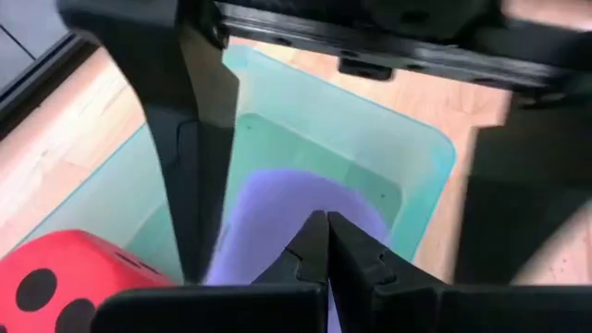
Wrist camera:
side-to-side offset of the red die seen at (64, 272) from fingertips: 11.5 cm left
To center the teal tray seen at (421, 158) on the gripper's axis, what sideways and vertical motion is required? 9.4 cm right and 2.2 cm down
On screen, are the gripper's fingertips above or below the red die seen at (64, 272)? Above
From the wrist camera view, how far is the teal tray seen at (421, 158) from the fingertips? 17.5 cm
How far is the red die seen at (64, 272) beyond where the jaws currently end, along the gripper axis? 1.2 cm
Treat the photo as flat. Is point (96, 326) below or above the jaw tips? Below
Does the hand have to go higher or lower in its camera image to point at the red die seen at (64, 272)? Down
